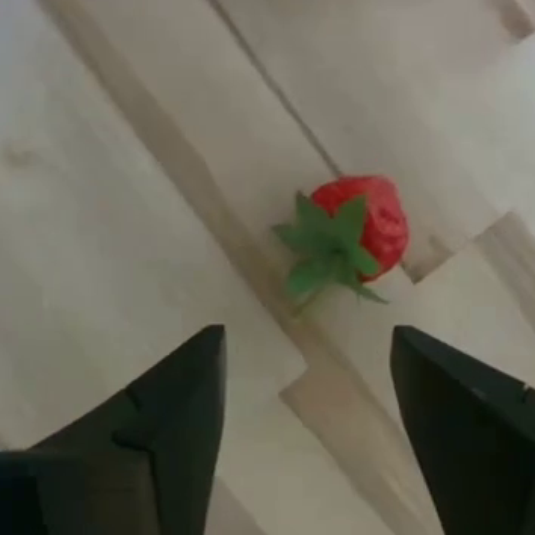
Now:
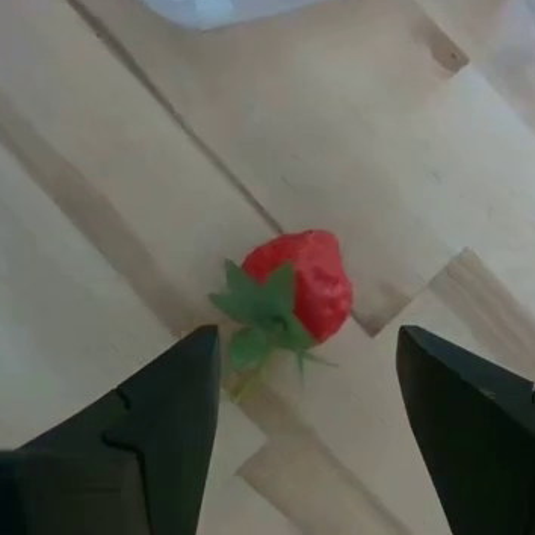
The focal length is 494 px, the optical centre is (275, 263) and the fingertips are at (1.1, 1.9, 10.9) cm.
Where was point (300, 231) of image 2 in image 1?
[360, 174]
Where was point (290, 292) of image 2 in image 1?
[360, 223]
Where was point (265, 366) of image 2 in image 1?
[319, 296]
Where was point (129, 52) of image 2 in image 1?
out of view
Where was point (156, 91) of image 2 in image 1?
[238, 33]
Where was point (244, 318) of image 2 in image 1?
[305, 249]
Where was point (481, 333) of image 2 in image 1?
[516, 292]
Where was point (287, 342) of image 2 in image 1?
[345, 274]
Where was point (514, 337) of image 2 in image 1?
out of view
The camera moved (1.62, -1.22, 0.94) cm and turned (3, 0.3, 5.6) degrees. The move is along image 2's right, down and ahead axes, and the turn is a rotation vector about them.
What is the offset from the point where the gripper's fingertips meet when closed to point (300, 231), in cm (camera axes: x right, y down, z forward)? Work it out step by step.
Same point in image 1: (360, 174)
Lens distortion: small
With the camera's turn undone = (360, 174) rotated by (-3, -0.3, -5.6) degrees = (349, 193)
Disparity in x = 349 - 300 = 49 px
Pixels from centre = 349 - 275 = 74 px
Depth = (focal length × move right - pixels from centre × move ahead) / disparity = (494 × 1.62 - 74 × 0.94) / 49 = (800.28 - 69.56) / 49 = 730.72 / 49 = 14.9 cm
Right of the camera = (x - centre x) × depth / focal length = (300 - 275) × 14.9 / 494 = 0.8 cm
Down from the camera = (y - centre y) × depth / focal length = (231 - 263) × 14.9 / 494 = -1.0 cm
From the fingertips = (right, down, depth) - fingertips = (0.8, -1.0, 14.9) - (1.1, 1.9, 10.9) = (-0.3, -2.9, 4.0) cm
Is that point where the fingertips would close? no
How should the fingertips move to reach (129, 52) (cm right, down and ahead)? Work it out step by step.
Same point in image 1: out of view, so can't triangulate
Depth ≈ 15.2 cm
Right of the camera = (x - centre x) × depth / focal length = (129 - 275) × 15.2 / 494 = -4.5 cm
Down from the camera = (y - centre y) × depth / focal length = (52 - 263) × 15.2 / 494 = -6.5 cm
From the fingertips = (right, down, depth) - fingertips = (-4.5, -6.5, 15.2) - (1.1, 1.9, 10.9) = (-5.6, -8.4, 4.3) cm
Is that point where the fingertips would close? no
